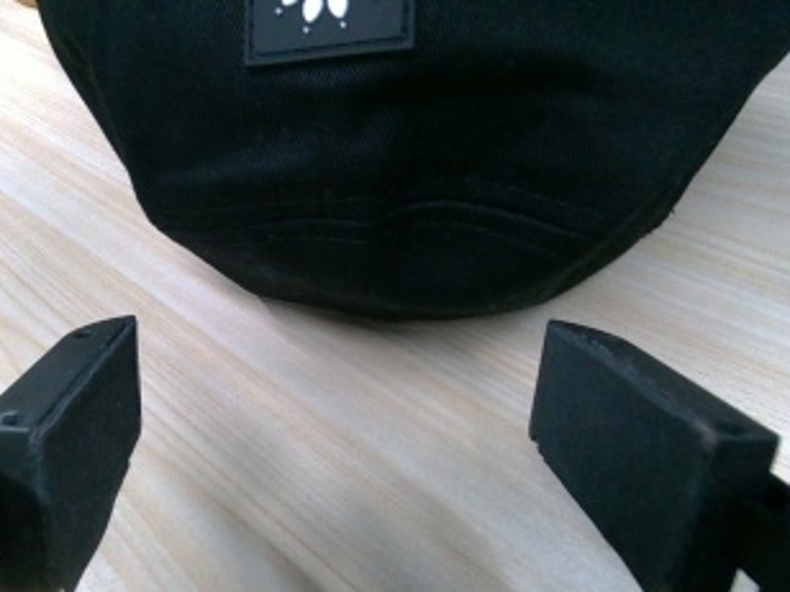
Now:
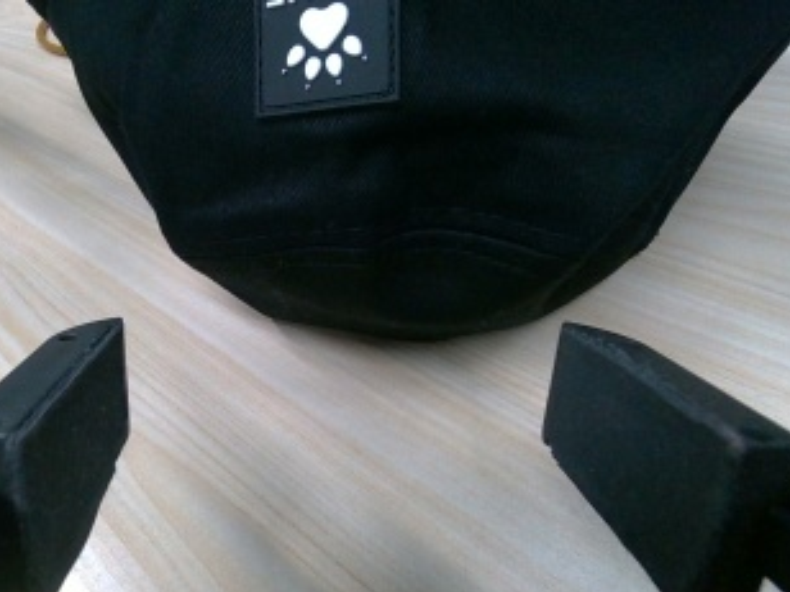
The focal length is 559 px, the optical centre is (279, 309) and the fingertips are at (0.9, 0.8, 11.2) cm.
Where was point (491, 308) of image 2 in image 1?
[502, 290]
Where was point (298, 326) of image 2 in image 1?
[288, 305]
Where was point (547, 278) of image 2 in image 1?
[566, 257]
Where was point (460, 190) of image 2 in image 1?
[476, 157]
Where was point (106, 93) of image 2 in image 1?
[73, 37]
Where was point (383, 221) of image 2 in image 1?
[387, 191]
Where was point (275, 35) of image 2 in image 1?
out of view
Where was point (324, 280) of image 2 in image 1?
[318, 256]
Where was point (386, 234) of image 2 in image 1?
[390, 206]
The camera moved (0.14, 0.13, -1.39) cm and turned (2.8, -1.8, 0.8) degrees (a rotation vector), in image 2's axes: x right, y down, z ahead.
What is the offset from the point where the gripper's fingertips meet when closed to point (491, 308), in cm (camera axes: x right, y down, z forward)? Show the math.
Same point in image 1: (502, 290)
Lens distortion: small
With the camera's turn undone = (502, 290) rotated by (-2.8, 1.8, -0.8) degrees = (522, 314)
Shift in x = 522 − 491 = 31 px
Pixels from centre = 522 − 279 = 243 px
Depth = (focal length × move right − pixels from centre × move ahead) ÷ shift = (559 × 0.14 − 243 × (-1.39)) ÷ 31 = (78.26 − (-337.77)) ÷ 31 = 416.03 ÷ 31 = 13.4 cm
Right of the camera = (x − centre x) × depth ÷ focal length = (491 − 279) × 13.4 ÷ 559 = 5.1 cm
Down from the camera = (y − centre y) × depth ÷ focal length = (308 − 309) × 13.4 ÷ 559 = 0.0 cm
From the fingertips = (right, down, depth) − fingertips = (5.1, 0.0, 13.4) − (0.9, 0.8, 11.2) = (4.2, -0.8, 2.2) cm
Between the fingers? no
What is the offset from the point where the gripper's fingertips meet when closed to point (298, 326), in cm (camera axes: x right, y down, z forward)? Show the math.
Same point in image 1: (288, 305)
Lens distortion: small
With the camera's turn undone = (288, 305) rotated by (-2.8, 1.8, -0.8) degrees = (306, 332)
Shift in x = 306 − 298 = 8 px, too small to triangulate
Depth ≈ 18.1 cm
Right of the camera = (x − centre x) × depth ÷ focal length = (298 − 279) × 18.1 ÷ 559 = 0.6 cm
Down from the camera = (y − centre y) × depth ÷ focal length = (326 − 309) × 18.1 ÷ 559 = 0.6 cm
From the fingertips = (right, down, depth) − fingertips = (0.6, 0.6, 18.1) − (0.9, 0.8, 11.2) = (-0.3, -0.2, 6.9) cm
Between the fingers? no
